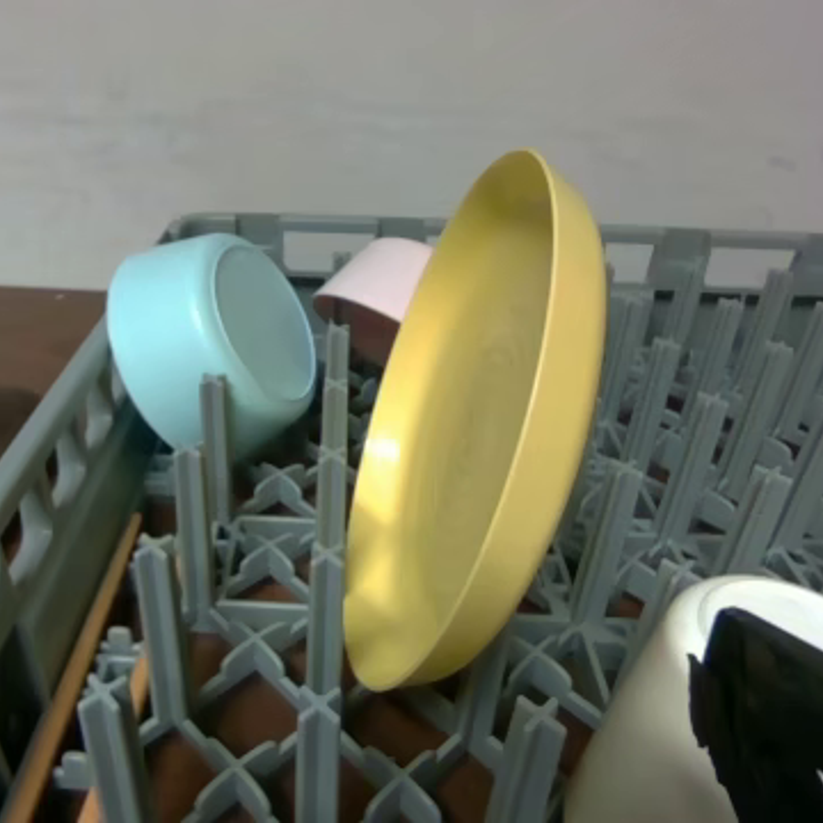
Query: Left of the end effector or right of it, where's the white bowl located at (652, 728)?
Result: right
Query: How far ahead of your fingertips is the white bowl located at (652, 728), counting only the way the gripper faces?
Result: 64 millimetres
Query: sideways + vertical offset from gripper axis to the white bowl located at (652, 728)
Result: 83 millimetres to the right, then 79 millimetres down
